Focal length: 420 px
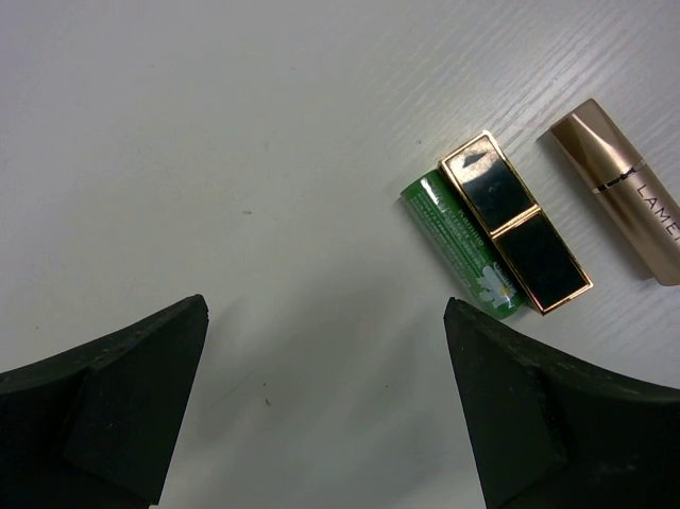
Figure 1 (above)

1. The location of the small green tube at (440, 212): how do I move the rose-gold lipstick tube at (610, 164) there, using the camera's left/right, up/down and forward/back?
6 cm left; 2 cm down; 1 cm forward
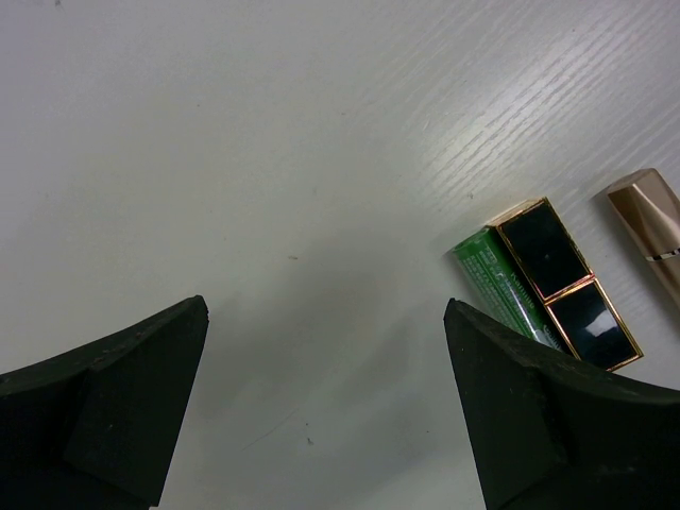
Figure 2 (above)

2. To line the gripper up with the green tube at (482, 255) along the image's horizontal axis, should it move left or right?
right
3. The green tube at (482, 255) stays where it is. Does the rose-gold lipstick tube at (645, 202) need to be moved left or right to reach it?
left
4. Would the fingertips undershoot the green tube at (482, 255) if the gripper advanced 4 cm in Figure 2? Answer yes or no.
no
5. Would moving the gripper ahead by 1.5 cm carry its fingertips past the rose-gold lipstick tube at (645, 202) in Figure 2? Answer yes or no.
no
